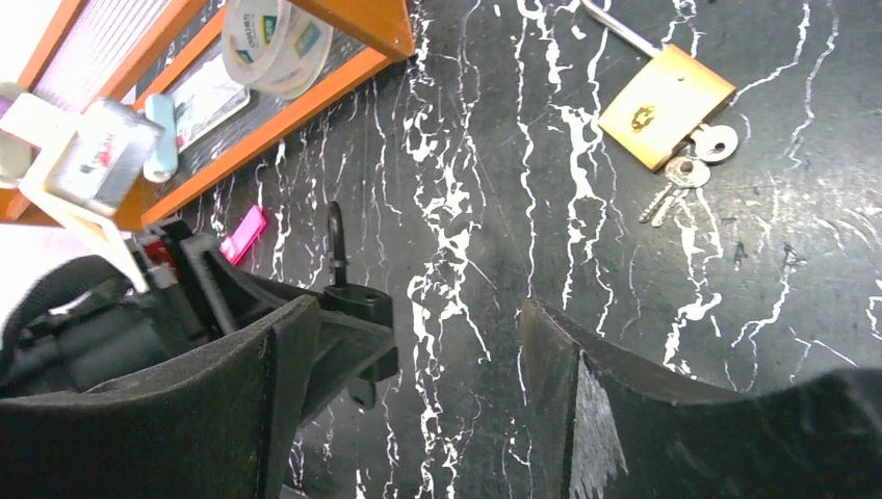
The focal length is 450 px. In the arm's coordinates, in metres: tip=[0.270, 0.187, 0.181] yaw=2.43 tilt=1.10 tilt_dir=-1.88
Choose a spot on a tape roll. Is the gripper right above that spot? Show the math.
Tape roll: pixel (270, 64)
Spot straight below the gripper: (589, 300)
Error right in the picture: about -0.242 m
Error up in the picture: about 0.201 m
Picture right, in the arm's axes = (cos(yaw), sin(yaw)) = (cos(2.43), sin(2.43)) = (-0.757, 0.653)
Picture up, in the arm's axes = (-sin(yaw), cos(yaw)) = (-0.653, -0.757)
Move = error right * picture right + error up * picture up = -0.242 * (-0.757, 0.653) + 0.201 * (-0.653, -0.757) = (0.052, -0.310) m
Target = tip + move = (0.270, 0.187) + (0.052, -0.310) = (0.322, -0.123) m
Length of the move = sqrt(0.052^2 + (-0.310)^2) = 0.314 m
Lined up (within 0.02 m)? 0.314 >= 0.02, so no
